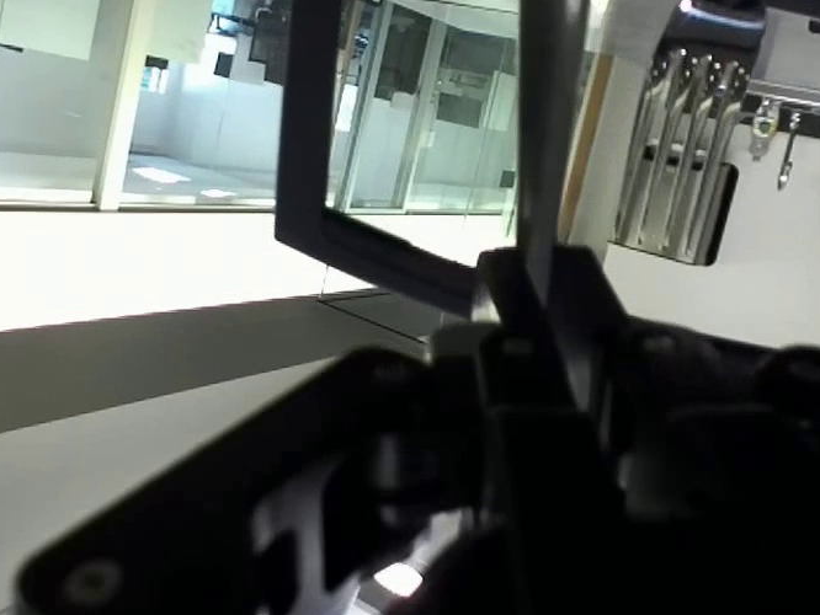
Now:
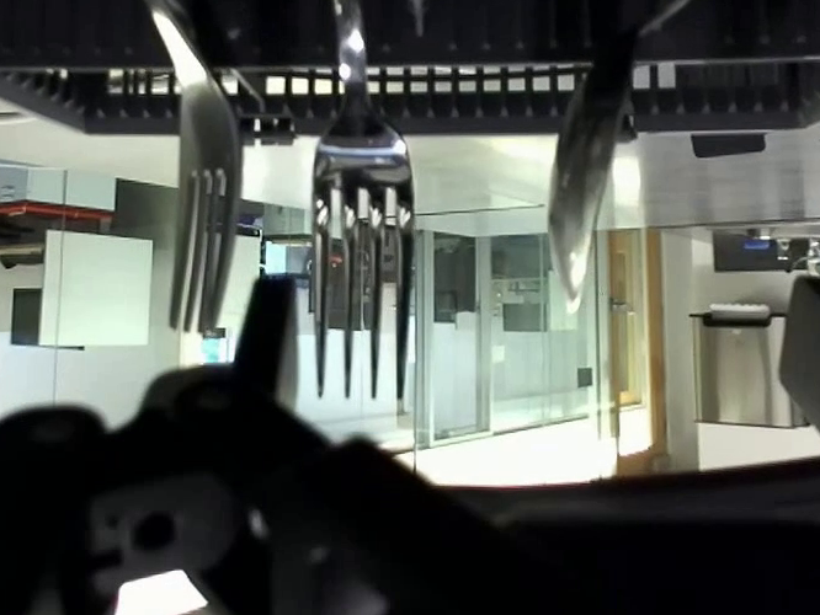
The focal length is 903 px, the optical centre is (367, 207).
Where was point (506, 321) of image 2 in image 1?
[440, 110]
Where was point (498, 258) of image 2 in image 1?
[448, 48]
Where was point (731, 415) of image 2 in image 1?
[636, 241]
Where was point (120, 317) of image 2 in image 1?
[64, 27]
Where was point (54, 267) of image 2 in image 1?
out of view
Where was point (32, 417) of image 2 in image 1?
on the gripper
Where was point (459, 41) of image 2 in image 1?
out of view
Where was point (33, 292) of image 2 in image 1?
out of view
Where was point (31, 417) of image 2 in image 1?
on the gripper
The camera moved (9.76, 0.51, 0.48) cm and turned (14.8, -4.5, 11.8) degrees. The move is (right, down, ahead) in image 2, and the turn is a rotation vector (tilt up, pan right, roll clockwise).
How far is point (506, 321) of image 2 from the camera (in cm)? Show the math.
In image 1: (440, 110)
Lens distortion: small
Corrected for the turn = (440, 110) rotated by (-14.8, 4.5, -11.8) degrees = (515, 323)
Parallax in x = 515 − 506 = 9 px, too small to triangulate
Estimated depth ≈ 610.2 cm
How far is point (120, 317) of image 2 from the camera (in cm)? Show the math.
In image 1: (64, 27)
Lens distortion: small
Corrected for the turn = (64, 27) rotated by (-14.8, 4.5, -11.8) degrees = (138, 319)
Parallax in x = 138 − 120 = 18 px
Pixels from centre = 138 − 367 = -229 px
Depth = (focal length × move right − pixels from centre × move ahead) / parallax = (903 × 9.76 − (-229) × 0.48) / 18 = (8813.28 − (-109.92)) / 18 = 8923.2 / 18 = 495.7 cm
